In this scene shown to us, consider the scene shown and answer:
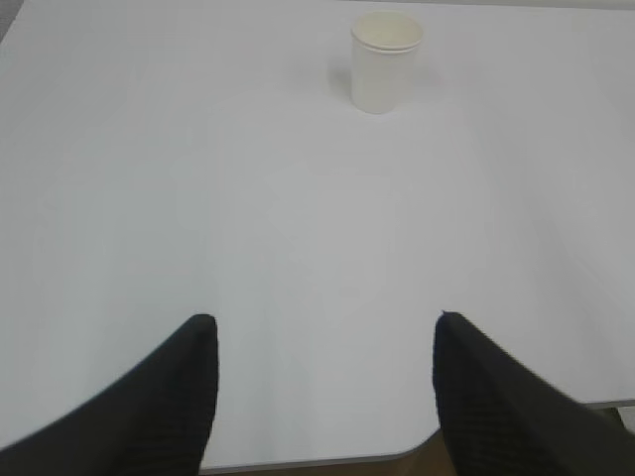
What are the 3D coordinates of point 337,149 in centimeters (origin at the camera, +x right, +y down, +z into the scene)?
(2.1, -7.6, 51.0)

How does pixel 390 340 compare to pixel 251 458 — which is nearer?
pixel 251 458

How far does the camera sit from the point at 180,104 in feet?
1.763

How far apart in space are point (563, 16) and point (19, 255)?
0.750 m

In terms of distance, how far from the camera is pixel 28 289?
38.4 centimetres

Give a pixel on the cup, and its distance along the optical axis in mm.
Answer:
(386, 61), 492 mm

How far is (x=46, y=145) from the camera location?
483mm

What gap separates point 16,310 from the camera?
372mm

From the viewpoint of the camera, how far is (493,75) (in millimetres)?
611

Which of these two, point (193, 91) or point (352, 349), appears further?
point (193, 91)

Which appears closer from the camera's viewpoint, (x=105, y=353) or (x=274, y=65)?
(x=105, y=353)

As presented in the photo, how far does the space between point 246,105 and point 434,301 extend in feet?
0.984

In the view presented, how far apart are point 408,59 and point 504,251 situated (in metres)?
0.215

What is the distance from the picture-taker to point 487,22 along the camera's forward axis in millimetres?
691

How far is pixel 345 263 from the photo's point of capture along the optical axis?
0.416 meters

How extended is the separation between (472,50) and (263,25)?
27.8cm

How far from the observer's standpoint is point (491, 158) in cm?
51.4

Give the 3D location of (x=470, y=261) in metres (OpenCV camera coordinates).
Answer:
(0.133, 0.034, 0.425)
